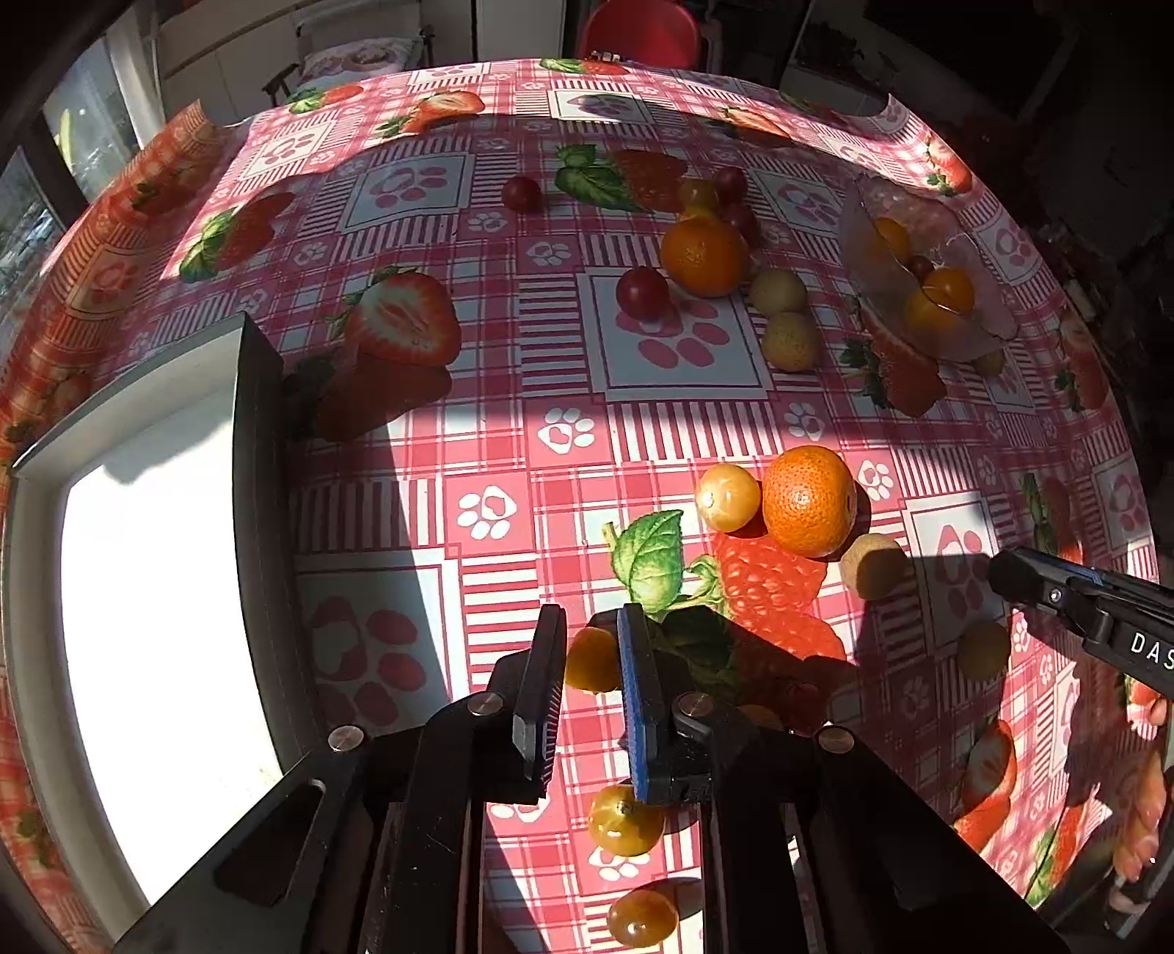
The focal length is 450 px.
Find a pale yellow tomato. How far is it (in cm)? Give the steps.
Position in the image: (726, 497)
Edges: (703, 474), (749, 520)
Span in pixels = sqrt((749 - 703)^2 + (520 - 474)^2) = 65 px
Actual span: about 2.1 cm
Depth = focal length * actual span / span in pixels = 450 * 2.1 / 65 = 14.5 cm
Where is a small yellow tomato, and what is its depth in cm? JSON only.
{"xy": [591, 660], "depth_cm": 12.0}
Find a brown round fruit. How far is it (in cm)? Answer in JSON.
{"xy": [873, 565], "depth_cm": 13.4}
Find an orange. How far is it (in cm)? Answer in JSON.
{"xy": [808, 502], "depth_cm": 12.6}
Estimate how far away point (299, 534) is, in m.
0.136
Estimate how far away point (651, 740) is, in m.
0.069
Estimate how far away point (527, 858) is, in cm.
11.2
